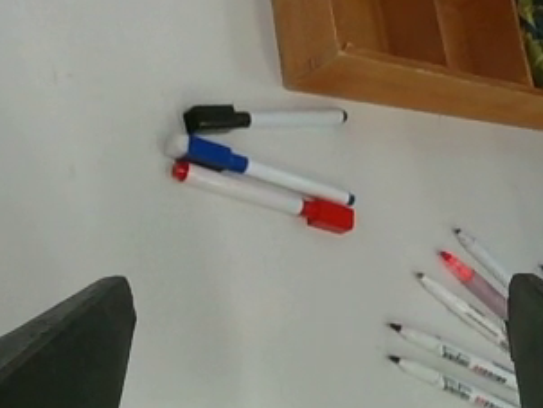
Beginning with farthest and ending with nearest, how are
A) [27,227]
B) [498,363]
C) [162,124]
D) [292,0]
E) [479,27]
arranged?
[479,27], [498,363], [292,0], [162,124], [27,227]

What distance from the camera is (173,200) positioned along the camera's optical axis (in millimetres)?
334

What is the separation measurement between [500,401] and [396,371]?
0.266ft

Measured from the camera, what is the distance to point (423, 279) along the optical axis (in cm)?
41.0

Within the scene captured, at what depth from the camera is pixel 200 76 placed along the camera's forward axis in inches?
14.27

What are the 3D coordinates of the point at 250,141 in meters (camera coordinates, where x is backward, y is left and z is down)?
(-0.368, 0.010, -0.033)

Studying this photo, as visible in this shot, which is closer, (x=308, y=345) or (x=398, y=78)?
(x=308, y=345)

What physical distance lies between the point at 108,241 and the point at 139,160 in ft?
0.138

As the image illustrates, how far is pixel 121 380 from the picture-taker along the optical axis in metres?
0.143

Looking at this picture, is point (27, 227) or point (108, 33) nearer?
point (27, 227)

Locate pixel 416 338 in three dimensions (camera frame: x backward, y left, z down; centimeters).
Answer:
(-39.3, -8.2, 7.6)

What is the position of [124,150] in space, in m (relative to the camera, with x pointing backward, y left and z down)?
(-0.327, 0.066, -0.025)

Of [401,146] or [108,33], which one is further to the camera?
[401,146]

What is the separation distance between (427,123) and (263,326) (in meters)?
0.192

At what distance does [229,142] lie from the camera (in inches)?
14.19

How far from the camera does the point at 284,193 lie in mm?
371

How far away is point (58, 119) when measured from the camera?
312mm

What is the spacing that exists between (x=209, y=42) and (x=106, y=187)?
4.08 inches

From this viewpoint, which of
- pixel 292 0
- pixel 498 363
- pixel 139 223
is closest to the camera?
pixel 139 223

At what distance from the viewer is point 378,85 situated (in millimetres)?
401

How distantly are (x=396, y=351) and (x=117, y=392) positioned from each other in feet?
0.885

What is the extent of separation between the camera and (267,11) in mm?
402
